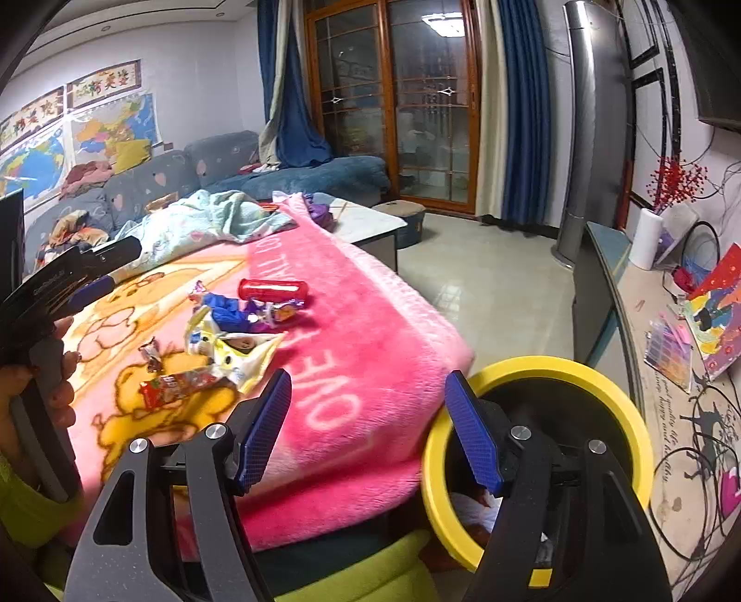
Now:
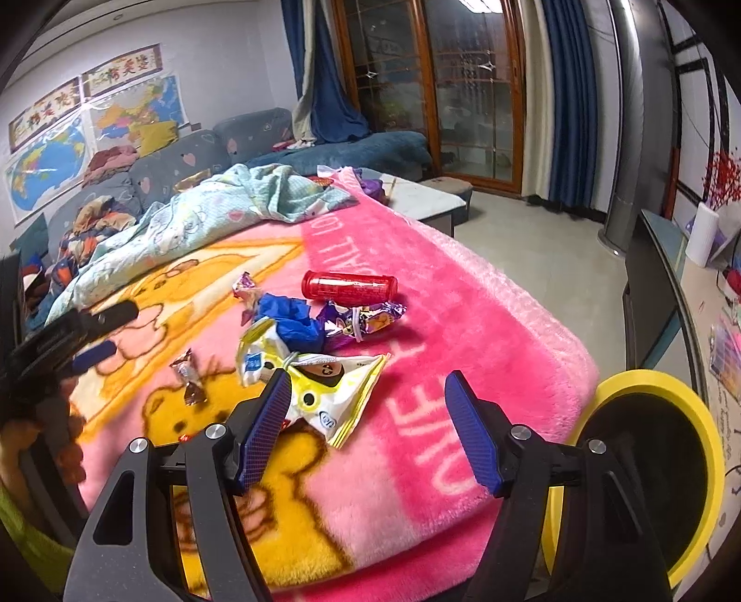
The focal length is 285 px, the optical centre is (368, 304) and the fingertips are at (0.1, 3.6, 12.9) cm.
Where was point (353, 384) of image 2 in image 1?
[259, 352]
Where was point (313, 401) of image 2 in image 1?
[230, 361]
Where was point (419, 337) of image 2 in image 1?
[317, 324]
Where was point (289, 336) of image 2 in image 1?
[220, 319]
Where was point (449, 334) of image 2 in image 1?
[341, 322]
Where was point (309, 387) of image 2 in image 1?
[228, 352]
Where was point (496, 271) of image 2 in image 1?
[393, 276]
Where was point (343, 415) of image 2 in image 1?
[251, 372]
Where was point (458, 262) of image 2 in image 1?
[363, 271]
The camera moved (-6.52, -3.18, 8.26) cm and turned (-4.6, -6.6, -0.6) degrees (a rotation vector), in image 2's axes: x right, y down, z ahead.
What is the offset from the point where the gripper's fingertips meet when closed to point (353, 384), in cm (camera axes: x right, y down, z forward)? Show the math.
Match in image 1: (259, 352)
Lens distortion: small
With the camera's turn undone = (259, 352) rotated by (4.6, 6.6, 0.6) degrees = (296, 326)
Disparity in y = 326 − 384 = -58 px
Pixels from centre = 326 − 304 = 22 px
Depth = (focal length × move down − pixels from centre × move ahead) ÷ disparity = (285 × (-3.18) − 22 × 8.26) ÷ (-58) = (-906.3 − 181.72) ÷ (-58) = -1088.02 ÷ (-58) = 18.8 cm
Right of the camera = (x − centre x) × depth ÷ focal length = (353 − 368) × 18.8 ÷ 285 = -1.0 cm
Down from the camera = (y − centre y) × depth ÷ focal length = (384 − 304) × 18.8 ÷ 285 = 5.3 cm
From the fingertips = (right, down, depth) − fingertips = (-1.0, 5.3, 18.8) − (0.1, 3.6, 12.9) = (-1.1, 1.7, 5.9) cm
Is that point where the fingertips would close? no
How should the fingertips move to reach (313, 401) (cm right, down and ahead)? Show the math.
Match in image 1: (230, 361)
Lens distortion: noticeable, but triangulation still works here
With the camera's turn undone = (230, 361) rotated by (4.6, 6.6, 0.6) degrees = (270, 334)
Disparity in y = 334 − 401 = -67 px
Pixels from centre = 334 − 304 = 30 px
Depth = (focal length × move down − pixels from centre × move ahead) ÷ disparity = (285 × (-3.18) − 30 × 8.26) ÷ (-67) = (-906.3 − 247.8) ÷ (-67) = -1154.1 ÷ (-67) = 17.2 cm
Right of the camera ≈ -3.5 cm
Down from the camera ≈ 6.2 cm
From the fingertips = (right, down, depth) − fingertips = (-3.5, 6.2, 17.2) − (0.1, 3.6, 12.9) = (-3.6, 2.6, 4.3) cm
Is that point where the fingertips would close? no
